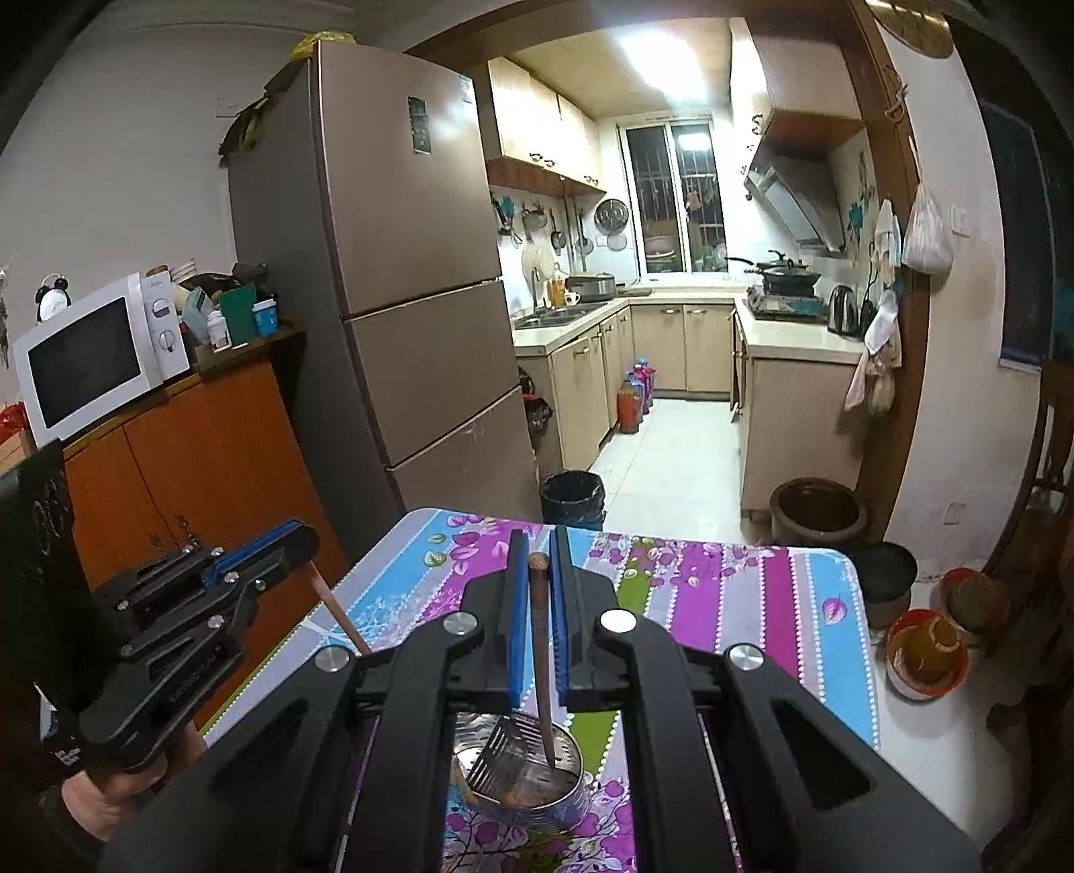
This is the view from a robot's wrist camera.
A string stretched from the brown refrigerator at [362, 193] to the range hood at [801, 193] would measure 185.4 cm.
